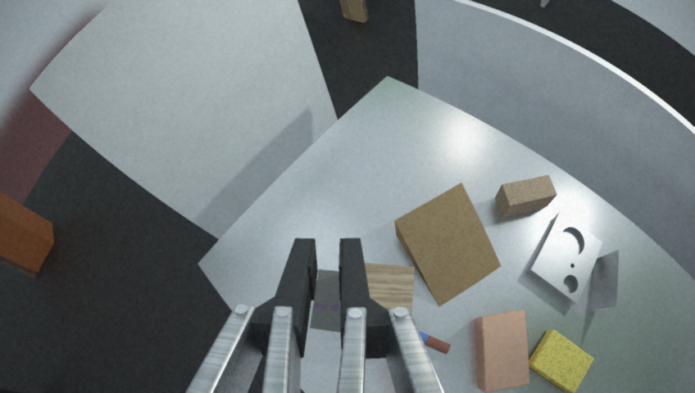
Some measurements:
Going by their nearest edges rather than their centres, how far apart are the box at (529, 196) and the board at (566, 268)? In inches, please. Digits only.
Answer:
0.8
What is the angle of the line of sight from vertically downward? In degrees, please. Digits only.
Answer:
30
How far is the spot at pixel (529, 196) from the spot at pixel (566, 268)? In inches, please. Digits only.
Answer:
4.7
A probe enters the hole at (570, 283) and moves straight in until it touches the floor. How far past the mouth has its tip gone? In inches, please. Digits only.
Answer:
0.5
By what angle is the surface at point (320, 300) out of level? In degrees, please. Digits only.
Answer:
0
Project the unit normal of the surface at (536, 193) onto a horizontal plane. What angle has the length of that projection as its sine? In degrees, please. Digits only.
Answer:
0
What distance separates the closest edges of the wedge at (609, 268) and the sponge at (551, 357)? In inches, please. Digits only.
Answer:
2.5
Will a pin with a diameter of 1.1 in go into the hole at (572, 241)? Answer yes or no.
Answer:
Yes
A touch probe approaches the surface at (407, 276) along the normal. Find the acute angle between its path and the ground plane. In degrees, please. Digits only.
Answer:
80
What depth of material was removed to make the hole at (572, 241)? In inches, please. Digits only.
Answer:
0.4
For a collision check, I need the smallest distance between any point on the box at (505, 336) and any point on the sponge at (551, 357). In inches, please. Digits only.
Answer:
0.4
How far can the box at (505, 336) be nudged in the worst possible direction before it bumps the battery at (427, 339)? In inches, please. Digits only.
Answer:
1.4
